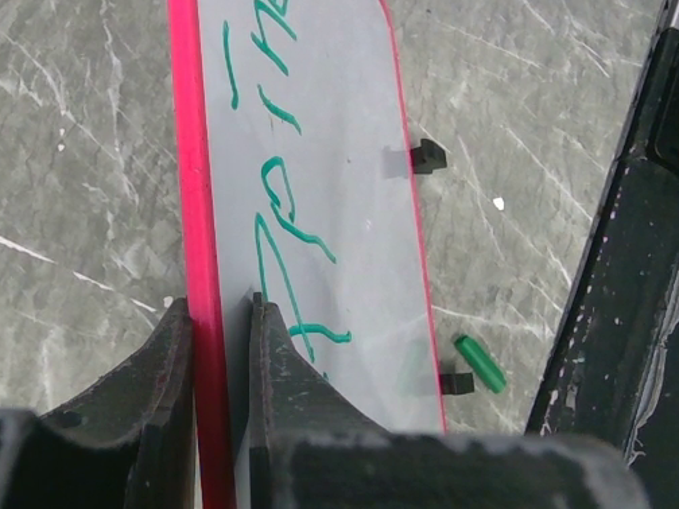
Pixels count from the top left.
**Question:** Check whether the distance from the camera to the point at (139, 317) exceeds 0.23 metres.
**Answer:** yes

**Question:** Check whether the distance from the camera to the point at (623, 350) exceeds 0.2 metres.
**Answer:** yes

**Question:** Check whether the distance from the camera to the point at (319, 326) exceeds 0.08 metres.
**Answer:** yes

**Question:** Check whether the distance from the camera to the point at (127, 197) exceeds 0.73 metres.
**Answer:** no

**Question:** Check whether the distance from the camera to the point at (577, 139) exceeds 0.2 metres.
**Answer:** yes

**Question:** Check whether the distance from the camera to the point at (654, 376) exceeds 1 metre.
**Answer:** no

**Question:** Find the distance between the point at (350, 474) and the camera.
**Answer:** 0.034 metres

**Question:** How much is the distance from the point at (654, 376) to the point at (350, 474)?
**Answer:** 0.472 metres

